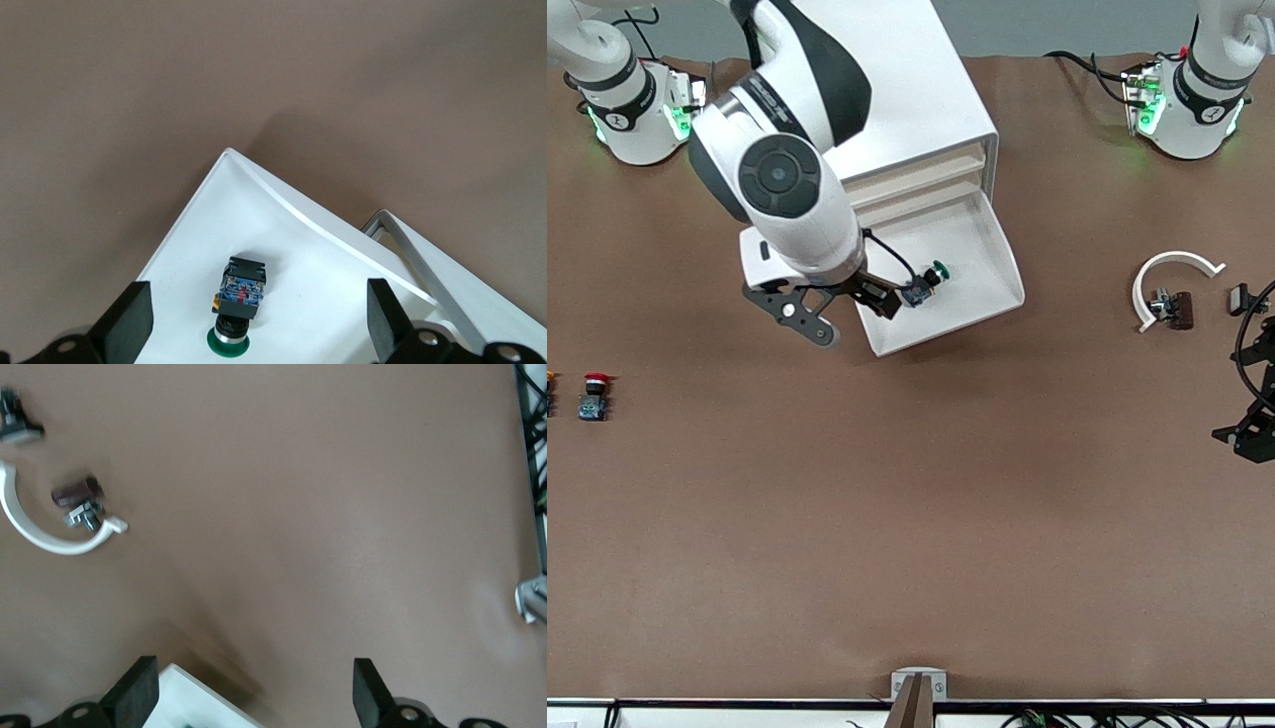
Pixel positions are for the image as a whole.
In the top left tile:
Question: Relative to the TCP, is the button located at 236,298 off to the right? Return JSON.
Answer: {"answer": false}

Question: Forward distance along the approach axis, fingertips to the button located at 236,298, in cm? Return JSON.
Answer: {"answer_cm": 13.1}

